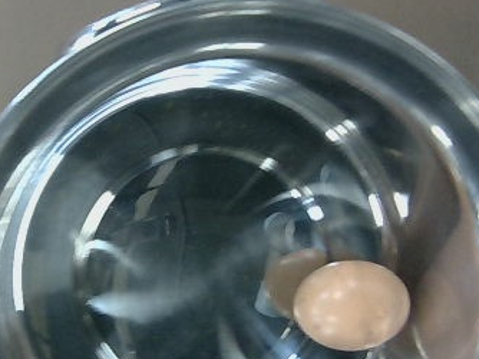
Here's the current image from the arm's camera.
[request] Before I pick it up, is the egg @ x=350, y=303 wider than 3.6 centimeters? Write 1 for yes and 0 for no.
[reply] 1
